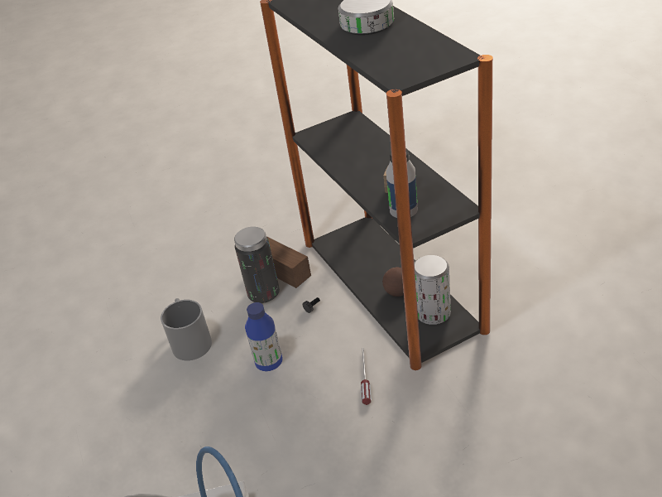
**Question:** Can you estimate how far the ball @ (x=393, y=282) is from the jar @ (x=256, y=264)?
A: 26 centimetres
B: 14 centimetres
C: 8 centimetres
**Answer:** A: 26 centimetres

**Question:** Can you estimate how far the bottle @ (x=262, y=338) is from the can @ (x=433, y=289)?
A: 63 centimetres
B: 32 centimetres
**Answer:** B: 32 centimetres

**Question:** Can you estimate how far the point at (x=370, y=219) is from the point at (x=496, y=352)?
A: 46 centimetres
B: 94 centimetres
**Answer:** A: 46 centimetres

